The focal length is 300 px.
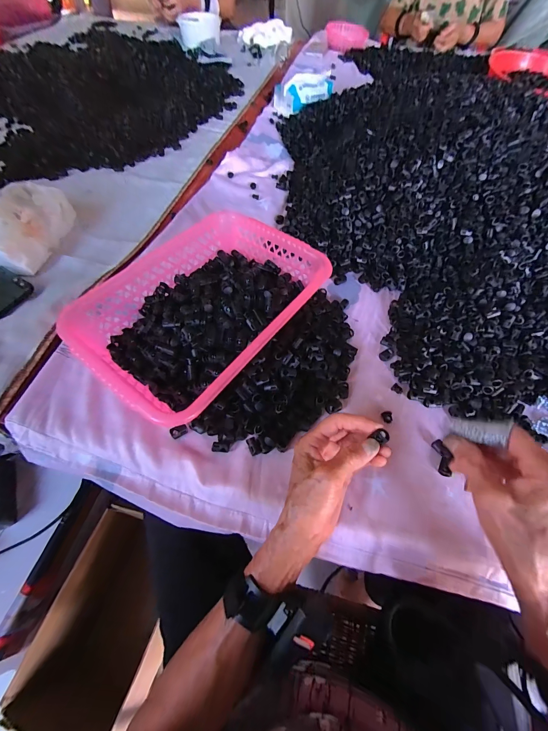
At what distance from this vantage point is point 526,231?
454 mm

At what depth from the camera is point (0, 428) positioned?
0.364 m

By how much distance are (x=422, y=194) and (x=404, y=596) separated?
2.011 feet

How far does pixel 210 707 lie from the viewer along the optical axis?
254 mm

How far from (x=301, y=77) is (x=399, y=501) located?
105.5 cm

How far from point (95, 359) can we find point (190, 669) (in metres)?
0.306

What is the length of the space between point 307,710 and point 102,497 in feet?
1.887

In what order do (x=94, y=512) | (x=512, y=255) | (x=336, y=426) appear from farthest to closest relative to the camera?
(x=94, y=512) > (x=512, y=255) > (x=336, y=426)

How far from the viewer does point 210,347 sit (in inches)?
13.95

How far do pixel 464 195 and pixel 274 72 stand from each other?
96.7 cm

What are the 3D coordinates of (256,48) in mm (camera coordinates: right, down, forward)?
(-68, -1209, 1133)

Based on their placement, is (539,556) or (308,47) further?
(308,47)

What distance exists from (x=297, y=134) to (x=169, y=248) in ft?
1.807

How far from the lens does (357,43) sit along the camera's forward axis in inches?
46.03

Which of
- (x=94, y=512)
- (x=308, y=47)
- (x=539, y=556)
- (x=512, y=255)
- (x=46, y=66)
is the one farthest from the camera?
(x=308, y=47)

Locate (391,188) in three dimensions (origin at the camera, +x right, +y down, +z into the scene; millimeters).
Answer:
(197, -297, 500)

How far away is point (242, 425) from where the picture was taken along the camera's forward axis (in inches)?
13.79

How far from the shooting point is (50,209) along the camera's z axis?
0.497 m

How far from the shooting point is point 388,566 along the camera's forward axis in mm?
307

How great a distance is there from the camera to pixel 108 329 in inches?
15.63

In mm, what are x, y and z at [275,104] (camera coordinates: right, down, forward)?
(4, -732, 833)

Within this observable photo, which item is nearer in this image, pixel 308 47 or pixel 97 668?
pixel 97 668
